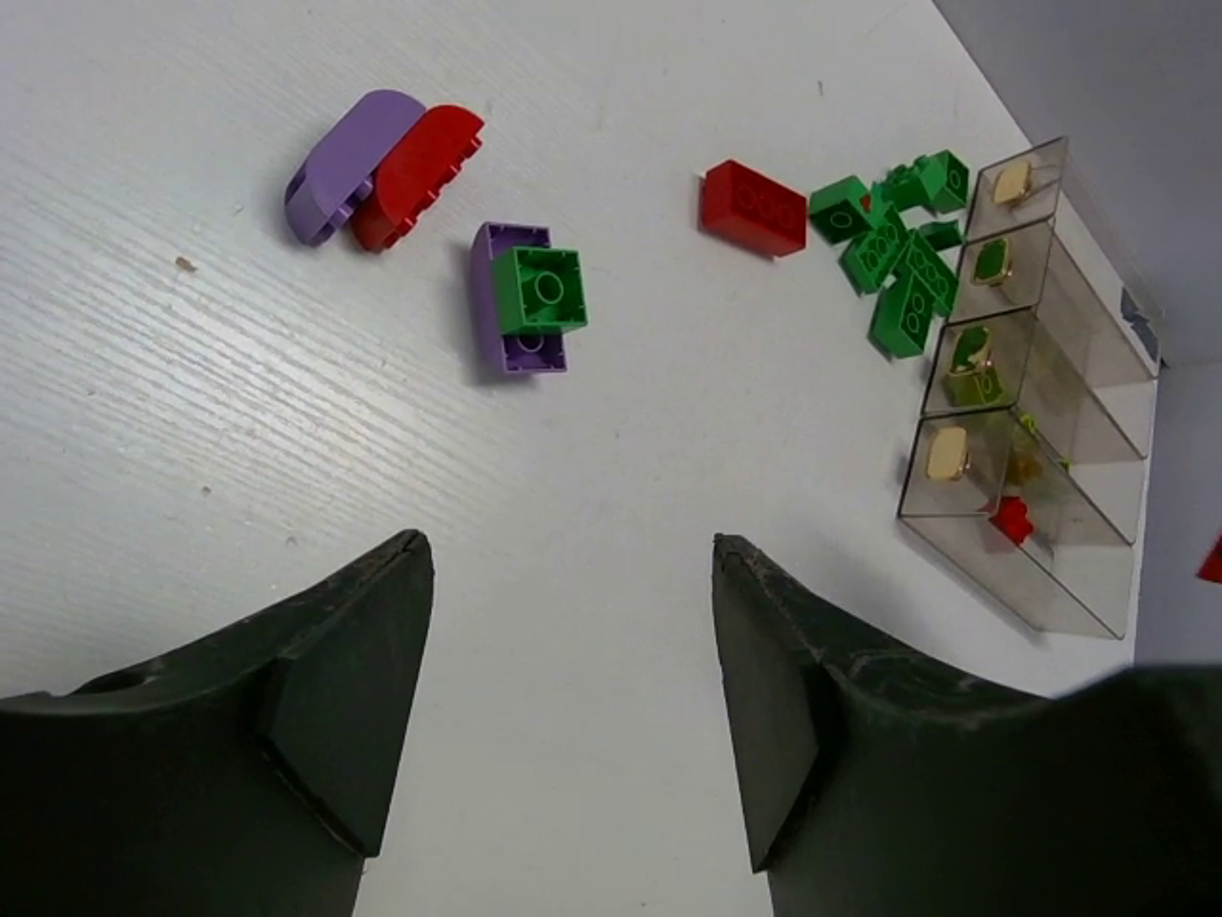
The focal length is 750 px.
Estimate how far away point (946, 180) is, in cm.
53.0
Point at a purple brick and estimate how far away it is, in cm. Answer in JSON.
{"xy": [333, 180], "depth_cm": 26.4}
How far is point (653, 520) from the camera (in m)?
0.380
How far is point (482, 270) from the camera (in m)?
0.313
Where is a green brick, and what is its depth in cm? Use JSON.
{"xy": [541, 300], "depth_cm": 30.0}
